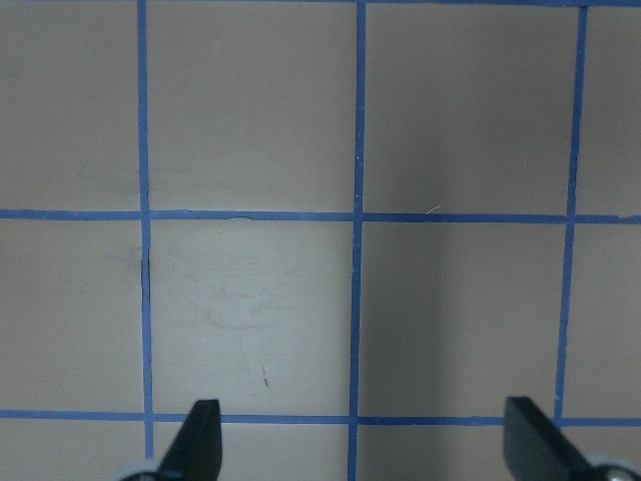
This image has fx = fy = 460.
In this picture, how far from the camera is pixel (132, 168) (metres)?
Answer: That's 0.522 metres.
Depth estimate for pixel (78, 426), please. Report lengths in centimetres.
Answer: Close to 54.7 centimetres.
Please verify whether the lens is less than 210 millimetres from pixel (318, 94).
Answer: No.
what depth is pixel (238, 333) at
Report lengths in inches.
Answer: Pixel (238, 333) sits about 21.2 inches away.
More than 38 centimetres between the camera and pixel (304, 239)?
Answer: Yes.
